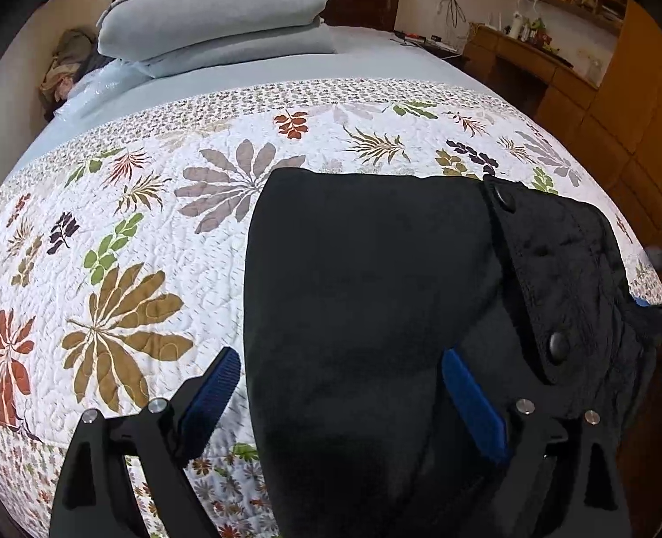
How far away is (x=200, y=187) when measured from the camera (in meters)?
0.288

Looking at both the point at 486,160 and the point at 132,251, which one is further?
the point at 486,160

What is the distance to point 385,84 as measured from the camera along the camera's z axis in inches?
20.34

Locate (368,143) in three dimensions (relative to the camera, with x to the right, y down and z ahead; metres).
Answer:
(0.051, -0.176, 0.353)

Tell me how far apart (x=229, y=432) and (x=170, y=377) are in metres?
0.057

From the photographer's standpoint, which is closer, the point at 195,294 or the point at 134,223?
the point at 195,294

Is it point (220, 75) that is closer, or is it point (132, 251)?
point (132, 251)

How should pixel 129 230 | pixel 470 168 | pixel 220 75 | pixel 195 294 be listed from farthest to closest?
1. pixel 220 75
2. pixel 470 168
3. pixel 129 230
4. pixel 195 294

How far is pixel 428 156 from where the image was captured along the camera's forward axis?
33.5 cm

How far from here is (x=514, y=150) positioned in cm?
39.0

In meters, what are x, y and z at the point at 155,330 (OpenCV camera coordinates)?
(-0.136, 0.045, 0.176)

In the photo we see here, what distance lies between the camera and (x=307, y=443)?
10.1 cm

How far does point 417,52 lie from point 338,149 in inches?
39.69

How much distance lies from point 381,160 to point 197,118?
34.9 cm

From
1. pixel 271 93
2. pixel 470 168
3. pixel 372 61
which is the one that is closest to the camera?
pixel 470 168

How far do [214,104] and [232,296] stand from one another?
1.469ft

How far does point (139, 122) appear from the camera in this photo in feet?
1.323

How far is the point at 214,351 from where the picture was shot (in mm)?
173

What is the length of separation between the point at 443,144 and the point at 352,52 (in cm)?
64.2

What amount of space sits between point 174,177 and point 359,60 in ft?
2.183

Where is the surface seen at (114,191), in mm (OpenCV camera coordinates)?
(-304, -113, 283)

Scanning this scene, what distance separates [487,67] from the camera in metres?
1.386

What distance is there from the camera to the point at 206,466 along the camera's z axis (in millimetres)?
125
